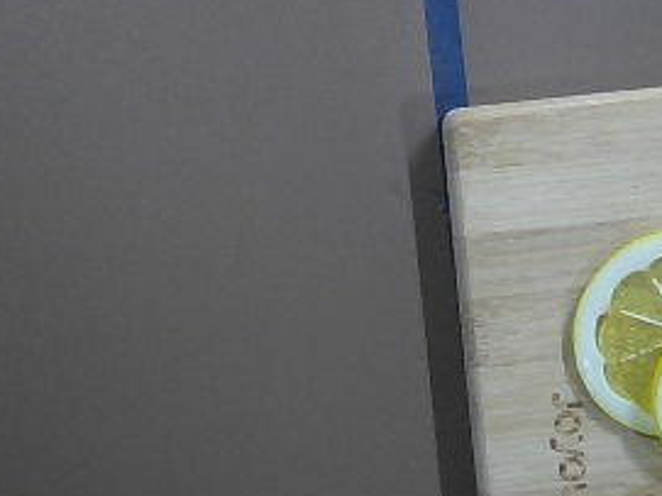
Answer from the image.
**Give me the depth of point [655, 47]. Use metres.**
about 0.329 metres

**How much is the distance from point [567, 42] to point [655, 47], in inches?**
about 1.0 inches

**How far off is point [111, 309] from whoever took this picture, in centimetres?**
about 34.2 centimetres

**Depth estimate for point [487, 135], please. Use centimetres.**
about 32.0 centimetres

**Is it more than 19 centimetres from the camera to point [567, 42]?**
yes

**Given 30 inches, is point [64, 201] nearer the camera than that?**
yes

